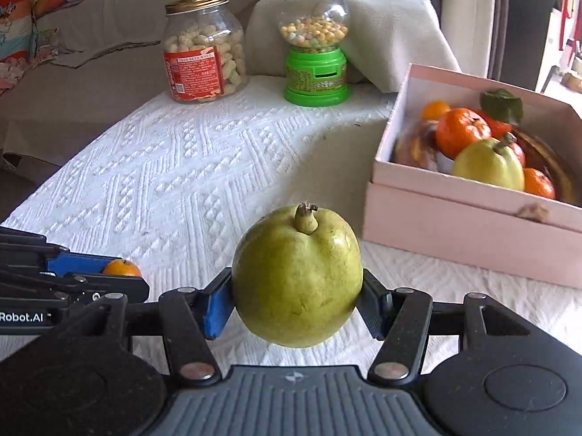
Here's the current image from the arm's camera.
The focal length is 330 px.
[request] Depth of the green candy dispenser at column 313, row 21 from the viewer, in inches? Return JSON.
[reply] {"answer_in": 13.4}
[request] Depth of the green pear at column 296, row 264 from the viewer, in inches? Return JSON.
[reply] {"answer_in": 4.0}
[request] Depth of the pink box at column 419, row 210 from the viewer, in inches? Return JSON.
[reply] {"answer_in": 7.5}
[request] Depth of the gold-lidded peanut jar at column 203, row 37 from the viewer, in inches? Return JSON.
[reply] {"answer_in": 14.9}
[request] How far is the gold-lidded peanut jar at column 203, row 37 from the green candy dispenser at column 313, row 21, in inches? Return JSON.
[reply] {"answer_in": 5.7}
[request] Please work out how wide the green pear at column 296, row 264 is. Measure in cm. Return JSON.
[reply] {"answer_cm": 4.6}
